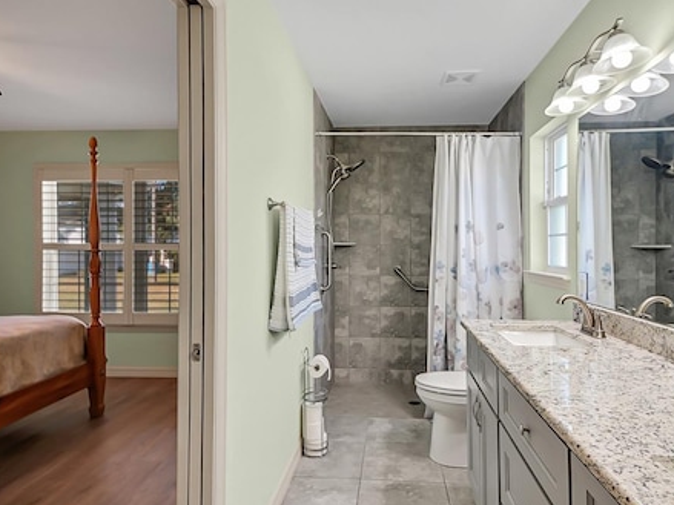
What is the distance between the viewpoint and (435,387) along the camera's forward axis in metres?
2.49

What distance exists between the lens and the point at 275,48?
213cm

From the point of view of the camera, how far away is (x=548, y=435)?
39.0 inches

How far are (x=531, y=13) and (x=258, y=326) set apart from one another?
190 centimetres

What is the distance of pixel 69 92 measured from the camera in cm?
348

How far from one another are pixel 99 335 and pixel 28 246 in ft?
5.32

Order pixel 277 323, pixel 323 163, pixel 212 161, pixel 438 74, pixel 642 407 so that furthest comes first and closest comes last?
pixel 323 163 > pixel 438 74 > pixel 277 323 > pixel 212 161 > pixel 642 407

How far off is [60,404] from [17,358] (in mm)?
1083

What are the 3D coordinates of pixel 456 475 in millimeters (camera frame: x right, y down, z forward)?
(645, 1187, 2370)

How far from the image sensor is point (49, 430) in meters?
3.22

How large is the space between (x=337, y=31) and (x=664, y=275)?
1.86 m

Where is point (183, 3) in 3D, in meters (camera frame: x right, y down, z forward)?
(-0.45, -0.75, 1.40)

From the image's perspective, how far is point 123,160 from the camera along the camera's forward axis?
449cm

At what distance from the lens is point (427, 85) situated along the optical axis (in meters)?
3.04

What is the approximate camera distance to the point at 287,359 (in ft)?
7.81

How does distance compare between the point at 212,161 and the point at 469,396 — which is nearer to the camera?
the point at 212,161

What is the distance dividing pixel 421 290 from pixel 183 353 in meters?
2.91

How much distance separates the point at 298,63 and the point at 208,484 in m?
2.20

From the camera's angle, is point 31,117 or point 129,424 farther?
point 31,117

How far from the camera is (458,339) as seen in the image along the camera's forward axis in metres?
3.22

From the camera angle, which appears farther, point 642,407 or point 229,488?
point 229,488

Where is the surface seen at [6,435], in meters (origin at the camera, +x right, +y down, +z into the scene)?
(-2.14, 1.19, 3.17)

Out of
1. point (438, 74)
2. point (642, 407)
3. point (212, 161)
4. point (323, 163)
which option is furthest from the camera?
point (323, 163)
